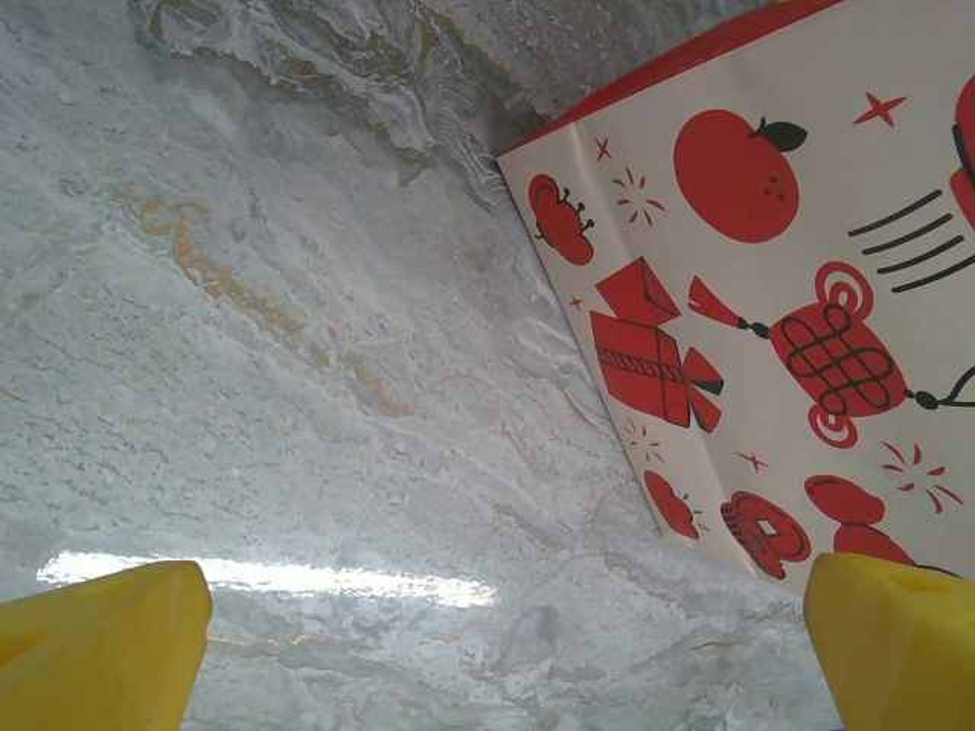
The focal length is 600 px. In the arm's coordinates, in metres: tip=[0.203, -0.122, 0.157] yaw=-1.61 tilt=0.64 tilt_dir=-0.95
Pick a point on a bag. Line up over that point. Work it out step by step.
Bag: at (760, 305)
Where the gripper would land: (304, 438)
Offset right in the image ≈ 0.110 m
Offset up in the image ≈ 0.046 m
Image right, in the arm's axes = (cos(yaw), sin(yaw)) = (cos(-1.61), sin(-1.61)) = (-0.039, -0.999)
Image up, in the arm's axes = (-sin(yaw), cos(yaw)) = (0.999, -0.039)
Move = offset right × image right + offset up × image up = 0.110 × (-0.039, -0.999) + 0.046 × (0.999, -0.039) = (0.042, -0.112) m
Goal = tip + move = (0.203, -0.122) + (0.042, -0.112) = (0.245, -0.234) m
Distance to move = √(0.042² + (-0.112)²) = 0.120 m
Lined up to begin with (within 0.02 m)? 0.120 ≥ 0.02, so no
